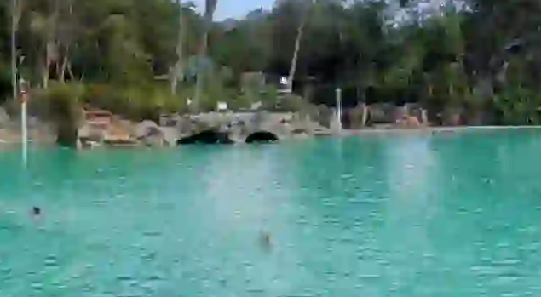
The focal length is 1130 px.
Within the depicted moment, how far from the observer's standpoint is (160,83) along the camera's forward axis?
46.6 metres

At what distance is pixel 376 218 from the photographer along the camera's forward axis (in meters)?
18.9

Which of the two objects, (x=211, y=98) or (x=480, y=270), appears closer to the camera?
(x=480, y=270)

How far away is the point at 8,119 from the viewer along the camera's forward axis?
39134mm

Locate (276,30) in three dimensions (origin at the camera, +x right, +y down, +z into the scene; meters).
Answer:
(0.29, -5.85, 55.85)

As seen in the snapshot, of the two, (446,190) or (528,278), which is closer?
(528,278)

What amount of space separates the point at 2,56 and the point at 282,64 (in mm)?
14581

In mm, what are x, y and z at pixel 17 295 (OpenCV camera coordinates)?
(-2829, 1648, 12621)

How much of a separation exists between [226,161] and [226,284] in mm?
18761

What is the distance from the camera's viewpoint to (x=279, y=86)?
5089 centimetres

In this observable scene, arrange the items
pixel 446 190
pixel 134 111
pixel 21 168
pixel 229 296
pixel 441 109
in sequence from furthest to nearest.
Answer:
1. pixel 441 109
2. pixel 134 111
3. pixel 21 168
4. pixel 446 190
5. pixel 229 296

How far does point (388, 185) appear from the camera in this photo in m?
24.5

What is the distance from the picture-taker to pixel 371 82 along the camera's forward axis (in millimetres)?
52081

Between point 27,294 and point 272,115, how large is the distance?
2895 centimetres

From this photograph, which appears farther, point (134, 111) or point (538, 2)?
point (538, 2)

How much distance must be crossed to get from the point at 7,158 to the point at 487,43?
29.3 meters

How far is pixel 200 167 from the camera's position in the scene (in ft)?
97.6

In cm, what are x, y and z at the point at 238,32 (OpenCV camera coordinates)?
(-176, -648, 6317)

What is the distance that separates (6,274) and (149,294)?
2.34 metres

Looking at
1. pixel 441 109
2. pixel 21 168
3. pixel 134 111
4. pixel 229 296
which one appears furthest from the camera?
pixel 441 109

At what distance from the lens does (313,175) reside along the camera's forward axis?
27075 millimetres

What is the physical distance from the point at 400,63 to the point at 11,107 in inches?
781

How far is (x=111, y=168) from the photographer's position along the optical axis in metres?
29.0
